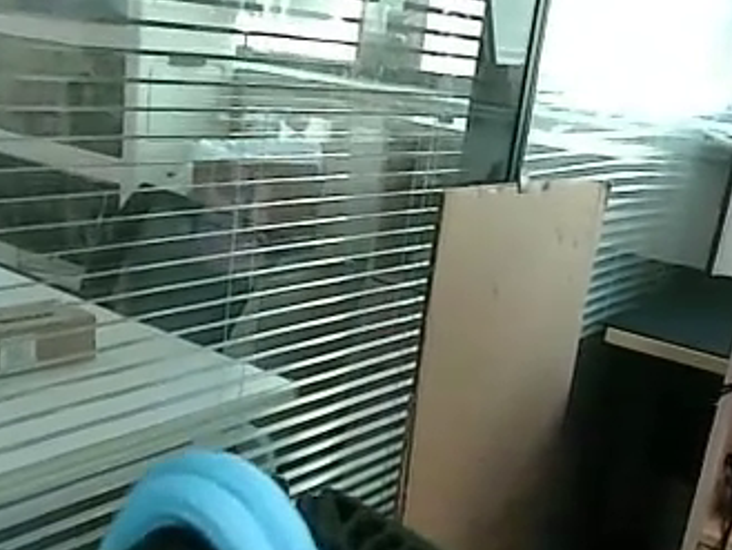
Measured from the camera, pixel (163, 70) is 89.8 cm away.
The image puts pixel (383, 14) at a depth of 112.9 cm.
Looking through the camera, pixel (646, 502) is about 200.6 cm away.
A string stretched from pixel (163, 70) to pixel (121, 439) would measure 34.3 cm.
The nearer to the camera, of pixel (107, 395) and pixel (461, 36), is pixel (107, 395).
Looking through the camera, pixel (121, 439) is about 94.1 cm away.
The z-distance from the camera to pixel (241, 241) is 102.6 cm.
